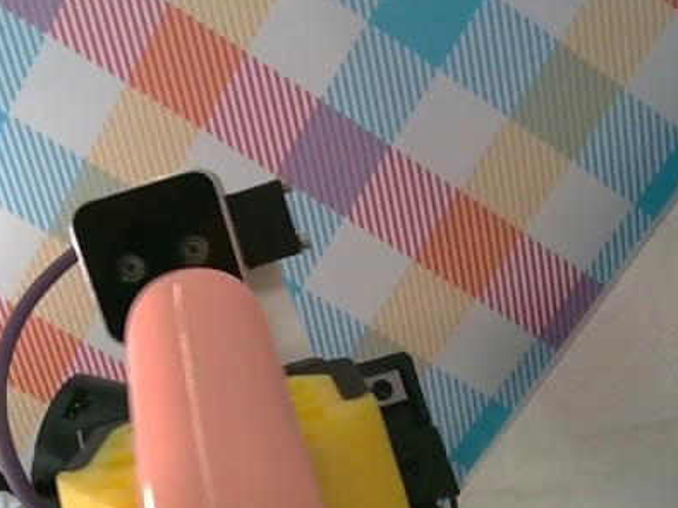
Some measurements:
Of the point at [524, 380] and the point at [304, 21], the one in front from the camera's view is the point at [304, 21].
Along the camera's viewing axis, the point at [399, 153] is 72cm out.
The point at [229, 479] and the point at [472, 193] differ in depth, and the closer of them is the point at [229, 479].
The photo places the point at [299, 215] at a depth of 72cm.
